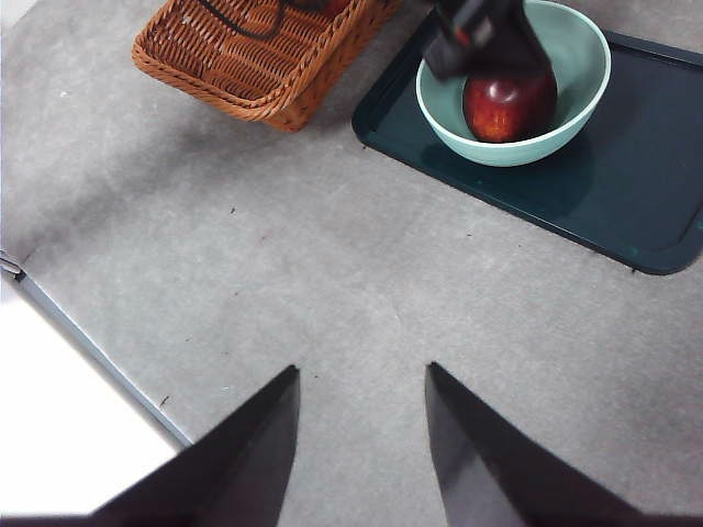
To line the hand up with the plum, how far left or right, and how far up or down?
[A] right 9 cm / up 5 cm
[B] right 9 cm / down 5 cm
[C] left 9 cm / up 5 cm
[D] left 9 cm / down 5 cm
Answer: A
Project the fingertip-to-plum vector onto the approach axis: how long is it?
[A] 9 cm
[B] 36 cm
[C] 14 cm
[D] 23 cm
Answer: D
